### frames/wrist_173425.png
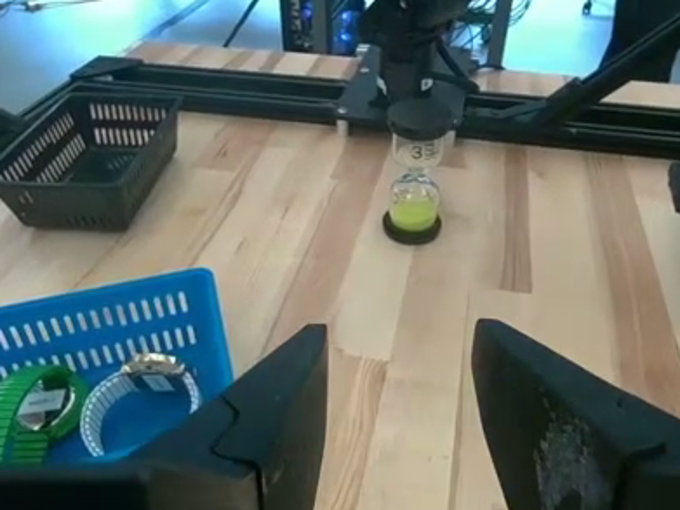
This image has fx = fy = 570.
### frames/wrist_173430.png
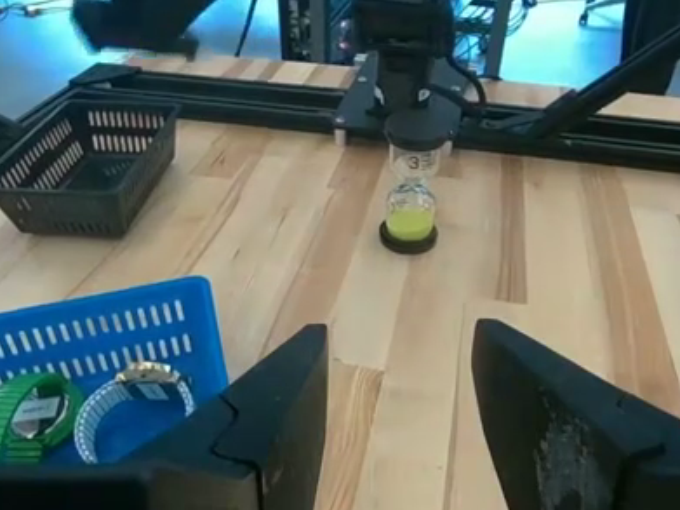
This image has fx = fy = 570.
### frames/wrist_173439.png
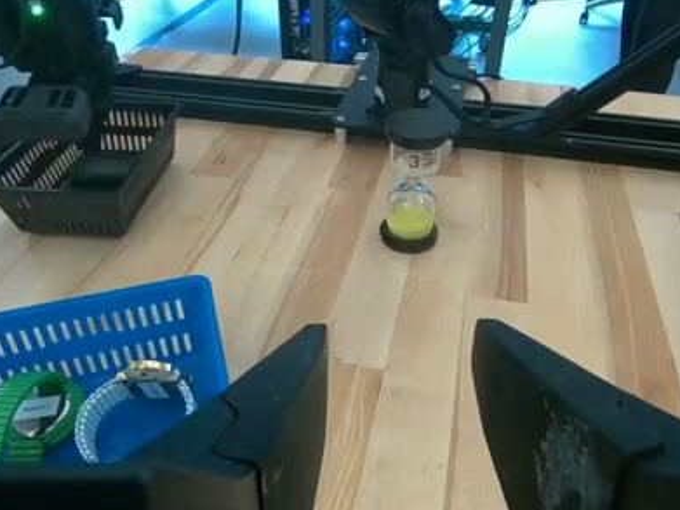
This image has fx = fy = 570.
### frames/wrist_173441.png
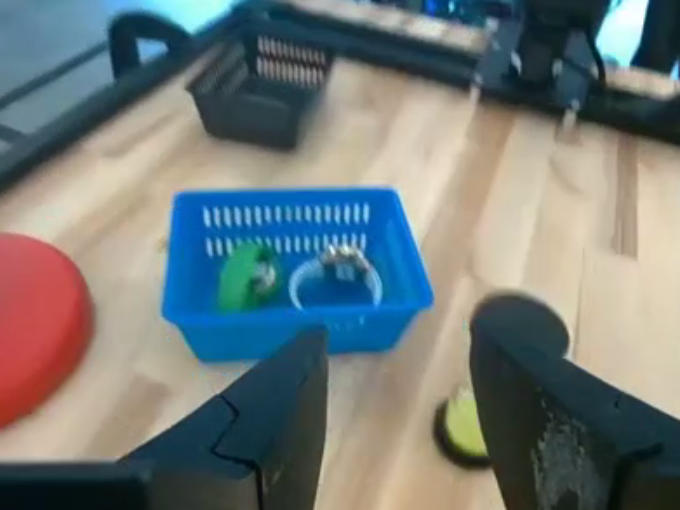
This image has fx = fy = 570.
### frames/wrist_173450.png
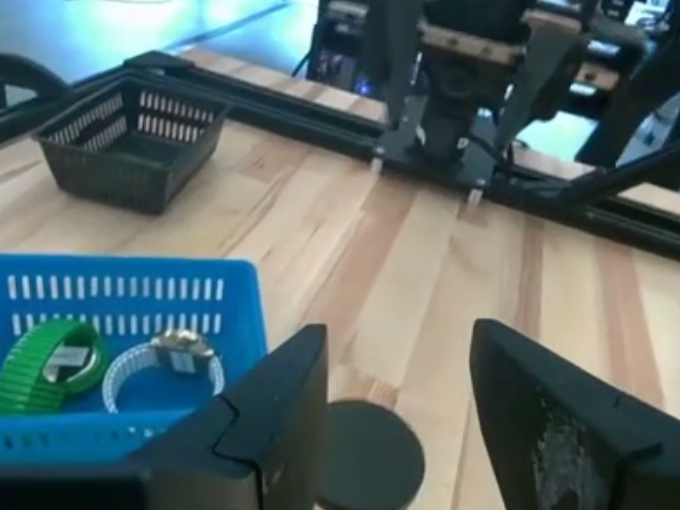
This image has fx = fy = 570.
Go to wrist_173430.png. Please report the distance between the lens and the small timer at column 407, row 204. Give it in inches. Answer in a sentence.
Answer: It's 16.8 inches away.
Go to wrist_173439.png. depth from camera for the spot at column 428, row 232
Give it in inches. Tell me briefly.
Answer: 17.2 inches from the camera.
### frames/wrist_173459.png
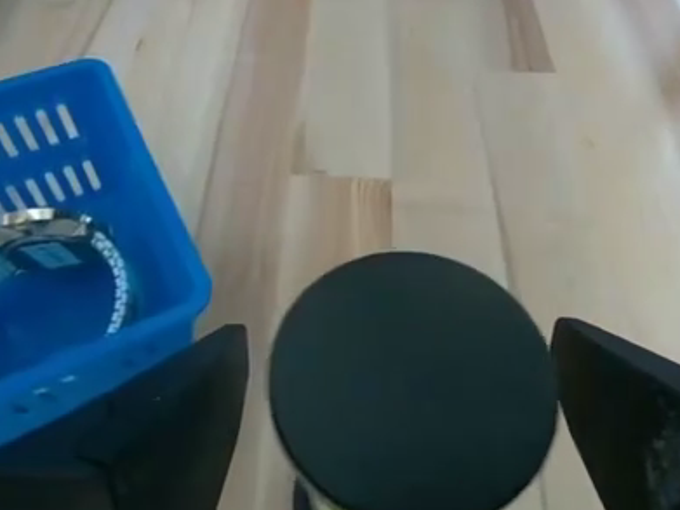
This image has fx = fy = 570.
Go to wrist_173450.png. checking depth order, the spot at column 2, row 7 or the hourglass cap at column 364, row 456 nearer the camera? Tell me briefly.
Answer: The hourglass cap at column 364, row 456, I think.
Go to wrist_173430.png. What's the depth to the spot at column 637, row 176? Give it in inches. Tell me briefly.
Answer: Roughly 20.5 inches from the viewpoint.
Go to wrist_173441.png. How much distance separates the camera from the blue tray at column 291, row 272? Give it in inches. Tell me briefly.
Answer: Roughly 16.1 inches.
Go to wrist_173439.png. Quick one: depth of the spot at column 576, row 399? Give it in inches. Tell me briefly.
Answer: 2.8 inches.
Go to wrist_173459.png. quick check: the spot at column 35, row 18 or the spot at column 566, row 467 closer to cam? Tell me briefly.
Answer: Should be the spot at column 566, row 467.
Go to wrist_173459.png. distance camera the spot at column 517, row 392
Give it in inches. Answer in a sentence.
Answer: Its depth is about 3.4 inches.
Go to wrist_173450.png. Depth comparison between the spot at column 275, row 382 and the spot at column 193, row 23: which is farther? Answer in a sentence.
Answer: The spot at column 193, row 23, it's more distant.
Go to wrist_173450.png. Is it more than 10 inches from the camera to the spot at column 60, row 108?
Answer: yes
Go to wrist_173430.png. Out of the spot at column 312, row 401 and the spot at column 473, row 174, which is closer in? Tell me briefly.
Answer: Closer: the spot at column 312, row 401
